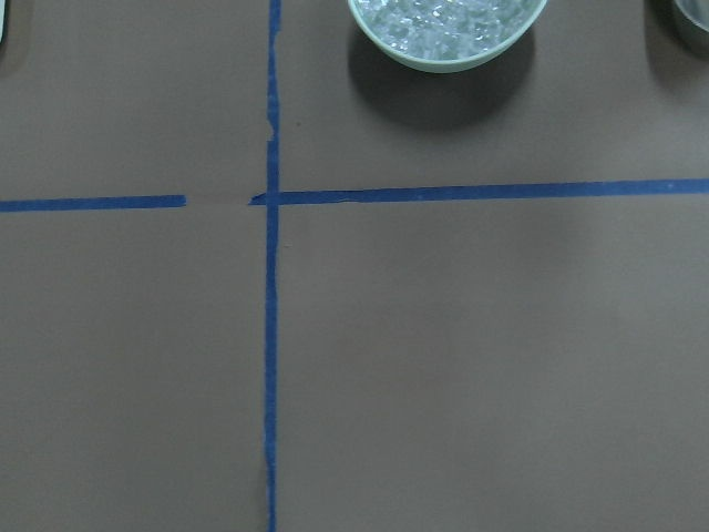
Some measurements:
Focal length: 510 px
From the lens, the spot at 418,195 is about 377 millimeters away.
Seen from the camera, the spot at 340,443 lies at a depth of 377 millimeters.
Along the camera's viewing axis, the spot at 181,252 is 406 millimeters out.
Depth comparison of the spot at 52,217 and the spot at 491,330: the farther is the spot at 52,217.
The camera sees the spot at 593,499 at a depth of 346 millimeters.
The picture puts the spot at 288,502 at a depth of 381 millimeters.
